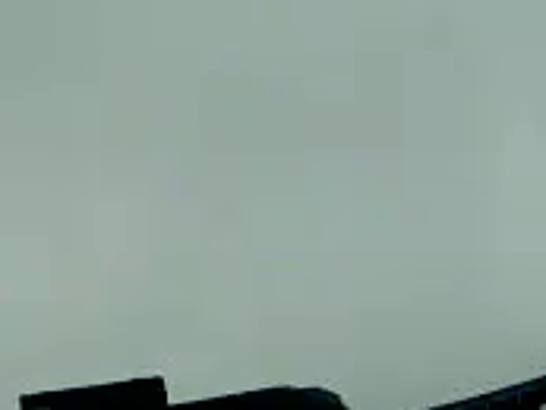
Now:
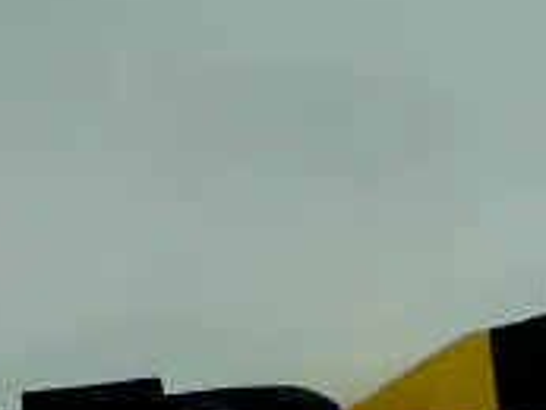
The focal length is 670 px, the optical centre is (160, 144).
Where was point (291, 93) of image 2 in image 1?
[281, 65]
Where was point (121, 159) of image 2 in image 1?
[107, 146]
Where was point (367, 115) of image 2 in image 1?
[363, 82]
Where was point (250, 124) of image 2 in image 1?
[240, 101]
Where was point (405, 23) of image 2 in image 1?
out of view
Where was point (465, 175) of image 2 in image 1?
[471, 136]
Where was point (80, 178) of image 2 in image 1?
[66, 169]
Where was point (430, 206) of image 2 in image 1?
[436, 171]
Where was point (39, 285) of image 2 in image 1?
[29, 280]
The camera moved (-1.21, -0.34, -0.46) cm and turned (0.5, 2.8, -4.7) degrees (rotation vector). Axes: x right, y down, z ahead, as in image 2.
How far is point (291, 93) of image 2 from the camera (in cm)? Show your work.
Same point in image 1: (281, 65)
Lens distortion: small
Corrected for the turn = (281, 65) rotated by (-0.5, -2.8, 4.7) degrees = (253, 80)
Parallax in x = 253 - 291 = -38 px
Pixels from centre = 253 - 160 = 93 px
Depth = (focal length × move right - pixels from centre × move ahead) / parallax = (670 × (-1.21) - 93 × (-0.46)) / (-38) = (-810.7 - (-42.78)) / (-38) = -767.92 / (-38) = 20.2 cm
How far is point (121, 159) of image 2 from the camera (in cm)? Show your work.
Same point in image 1: (107, 146)
Lens distortion: small
Corrected for the turn = (107, 146) rotated by (-0.5, -2.8, 4.7) degrees = (74, 146)
Parallax in x = 74 - 121 = -47 px
Pixels from centre = 74 - 160 = -86 px
Depth = (focal length × move right - pixels from centre × move ahead) / parallax = (670 × (-1.21) - (-86) × (-0.46)) / (-47) = (-810.7 - 39.56) / (-47) = -850.26 / (-47) = 18.1 cm
